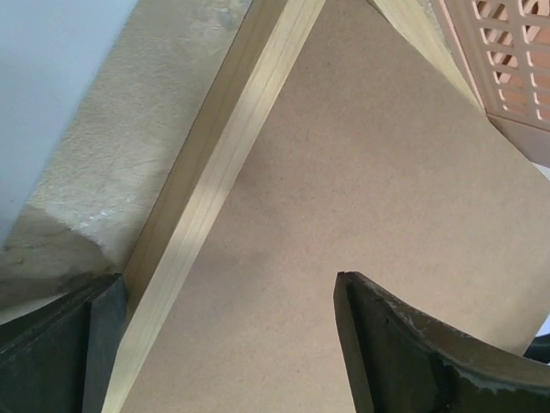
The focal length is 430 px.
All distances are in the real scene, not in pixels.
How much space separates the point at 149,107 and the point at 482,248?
27.5cm

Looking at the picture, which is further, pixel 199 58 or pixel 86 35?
pixel 199 58

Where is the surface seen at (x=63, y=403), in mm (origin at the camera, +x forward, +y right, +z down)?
(98, -50, 46)

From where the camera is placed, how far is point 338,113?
173mm

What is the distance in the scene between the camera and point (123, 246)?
5.69 inches

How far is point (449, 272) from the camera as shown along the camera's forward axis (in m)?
0.298

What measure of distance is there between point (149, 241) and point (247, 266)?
45mm

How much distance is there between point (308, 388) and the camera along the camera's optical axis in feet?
0.802

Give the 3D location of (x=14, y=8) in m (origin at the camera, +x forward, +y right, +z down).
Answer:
(0.081, -0.051, -0.039)

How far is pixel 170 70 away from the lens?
127 millimetres

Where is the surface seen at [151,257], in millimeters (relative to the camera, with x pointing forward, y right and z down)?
(144, -42, 17)

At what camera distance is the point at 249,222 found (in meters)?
0.165

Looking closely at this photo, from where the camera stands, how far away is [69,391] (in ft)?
0.333

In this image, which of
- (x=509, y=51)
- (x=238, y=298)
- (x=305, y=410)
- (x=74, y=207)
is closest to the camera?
(x=74, y=207)

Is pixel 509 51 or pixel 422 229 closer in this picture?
pixel 509 51

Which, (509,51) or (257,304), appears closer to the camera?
(257,304)

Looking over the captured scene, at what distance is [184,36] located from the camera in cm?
12.5

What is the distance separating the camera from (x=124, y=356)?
0.488 ft

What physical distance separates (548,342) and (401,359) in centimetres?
43.9

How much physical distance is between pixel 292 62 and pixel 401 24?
6.4cm

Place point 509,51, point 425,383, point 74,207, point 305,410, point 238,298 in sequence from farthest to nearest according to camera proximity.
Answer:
point 305,410 → point 509,51 → point 238,298 → point 74,207 → point 425,383

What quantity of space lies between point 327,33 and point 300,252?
0.091 meters

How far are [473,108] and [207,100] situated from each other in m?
0.166
